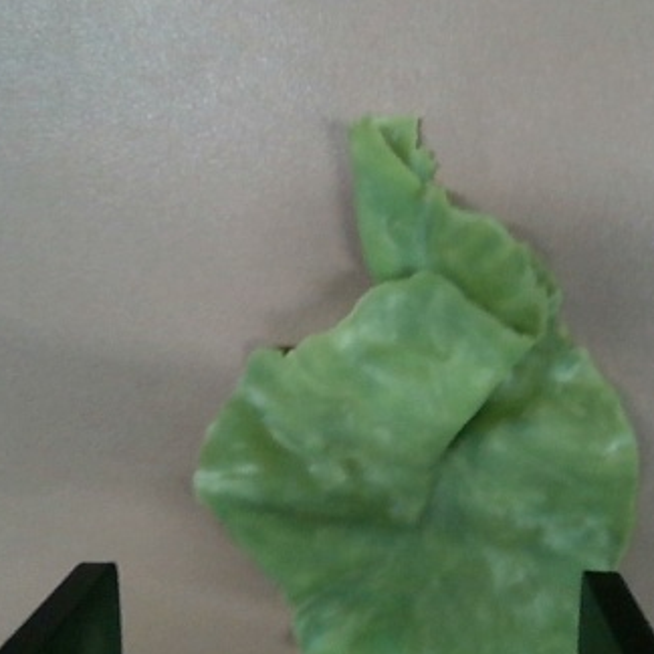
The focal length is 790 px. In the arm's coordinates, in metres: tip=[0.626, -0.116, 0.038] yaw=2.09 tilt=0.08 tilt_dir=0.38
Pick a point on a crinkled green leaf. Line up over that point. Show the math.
Crinkled green leaf: pixel (422, 469)
Where the gripper would land: (361, 531)
Gap right in the picture ≈ 0.017 m
Gap up in the picture ≈ 0.017 m
Picture right, in the arm's axes = (cos(yaw), sin(yaw)) = (cos(2.09), sin(2.09)) = (-0.496, 0.868)
Picture up, in the arm's axes = (-sin(yaw), cos(yaw)) = (-0.868, -0.496)
Move = gap right × picture right + gap up × picture up = 0.017 × (-0.496, 0.868) + 0.017 × (-0.868, -0.496) = (-0.023, 0.006) m
Goal = tip + move = (0.626, -0.116) + (-0.023, 0.006) = (0.603, -0.110) m
Length of the move = √((-0.023)² + 0.006²) = 0.024 m
Already lined up (within 0.02 m)? 0.024 ≥ 0.02, so no
